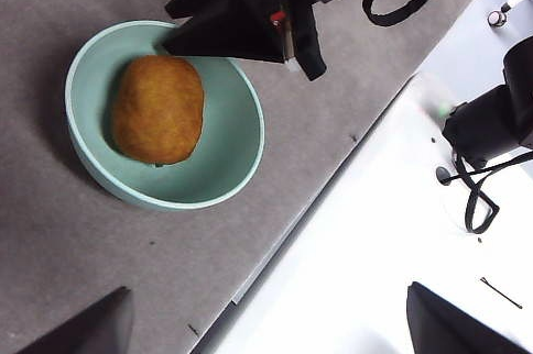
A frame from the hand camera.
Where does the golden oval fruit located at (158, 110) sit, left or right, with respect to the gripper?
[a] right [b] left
b
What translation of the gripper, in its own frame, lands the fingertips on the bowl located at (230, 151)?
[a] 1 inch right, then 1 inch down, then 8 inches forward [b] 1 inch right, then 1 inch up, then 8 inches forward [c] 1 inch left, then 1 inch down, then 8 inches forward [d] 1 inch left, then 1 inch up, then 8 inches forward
c
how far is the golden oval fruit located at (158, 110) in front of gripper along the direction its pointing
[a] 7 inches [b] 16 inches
a
